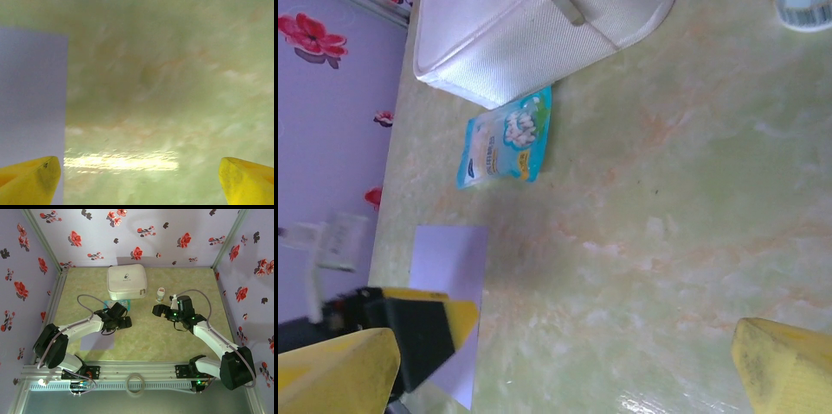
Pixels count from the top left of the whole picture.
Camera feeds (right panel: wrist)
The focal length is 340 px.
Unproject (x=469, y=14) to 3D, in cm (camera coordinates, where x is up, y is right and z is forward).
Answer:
(16.1, -7.3, 27.7)

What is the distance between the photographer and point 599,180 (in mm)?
274

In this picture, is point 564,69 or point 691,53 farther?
point 564,69

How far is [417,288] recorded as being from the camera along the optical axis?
1.598ft

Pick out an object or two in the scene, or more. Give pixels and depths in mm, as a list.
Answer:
- teal-and-white packet (508,138): 339 mm
- white zip case (529,35): 257 mm

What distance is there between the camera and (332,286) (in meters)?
0.670

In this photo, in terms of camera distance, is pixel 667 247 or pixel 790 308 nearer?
pixel 790 308

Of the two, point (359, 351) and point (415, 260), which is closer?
point (359, 351)

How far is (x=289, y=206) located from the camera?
62.8cm

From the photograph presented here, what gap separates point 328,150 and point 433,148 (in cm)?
31.4

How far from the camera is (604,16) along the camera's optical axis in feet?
0.776

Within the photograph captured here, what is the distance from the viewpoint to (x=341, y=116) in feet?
2.246

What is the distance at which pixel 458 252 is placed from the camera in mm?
418

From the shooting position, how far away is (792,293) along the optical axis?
0.173 meters

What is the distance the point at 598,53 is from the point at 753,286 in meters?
0.208

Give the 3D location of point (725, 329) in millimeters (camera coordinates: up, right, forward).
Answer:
(-71, 97, 193)

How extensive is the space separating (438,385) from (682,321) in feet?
1.088

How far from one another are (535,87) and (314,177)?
561 mm
